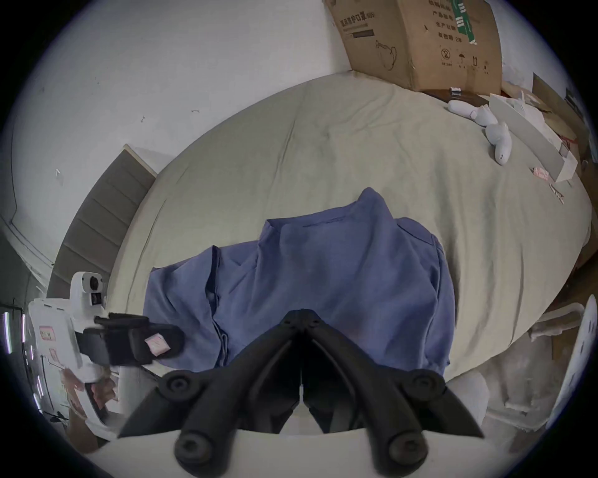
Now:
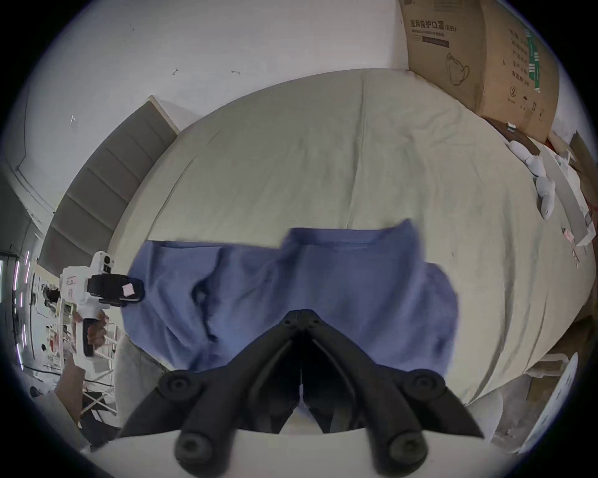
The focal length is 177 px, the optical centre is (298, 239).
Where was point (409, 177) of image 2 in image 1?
[321, 171]
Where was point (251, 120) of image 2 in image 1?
[209, 155]
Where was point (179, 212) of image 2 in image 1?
[157, 244]
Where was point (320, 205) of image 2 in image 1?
[247, 215]
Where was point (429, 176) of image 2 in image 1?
[343, 163]
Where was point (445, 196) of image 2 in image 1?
[357, 176]
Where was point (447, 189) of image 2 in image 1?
[361, 170]
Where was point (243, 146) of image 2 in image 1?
[201, 180]
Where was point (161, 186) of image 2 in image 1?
[144, 226]
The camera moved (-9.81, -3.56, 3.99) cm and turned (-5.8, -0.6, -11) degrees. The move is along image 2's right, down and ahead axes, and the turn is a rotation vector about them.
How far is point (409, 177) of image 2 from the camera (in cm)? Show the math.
Same point in image 1: (321, 171)
Lens distortion: too large to triangulate
Depth ~ 21.5 cm
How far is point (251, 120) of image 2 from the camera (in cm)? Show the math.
Same point in image 1: (209, 155)
Lens distortion: too large to triangulate
Depth ~ 47.5 cm
